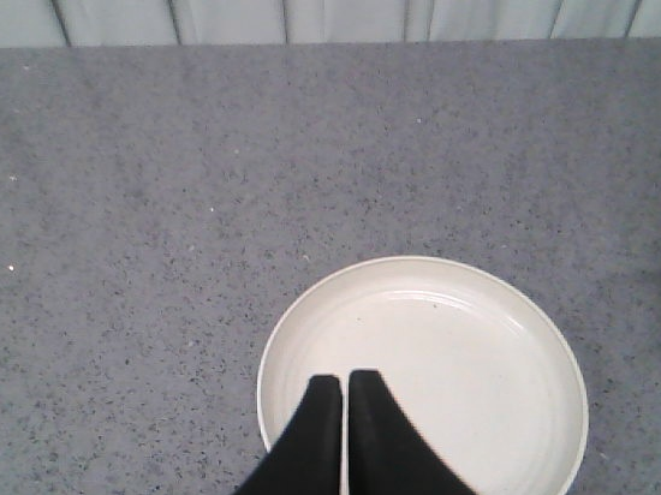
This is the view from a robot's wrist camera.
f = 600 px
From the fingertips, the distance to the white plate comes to 0.28 metres.
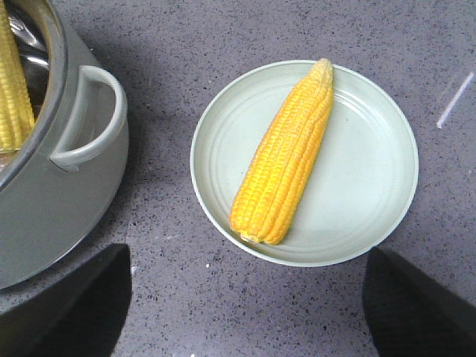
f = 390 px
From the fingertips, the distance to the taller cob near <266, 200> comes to 0.18 metres.
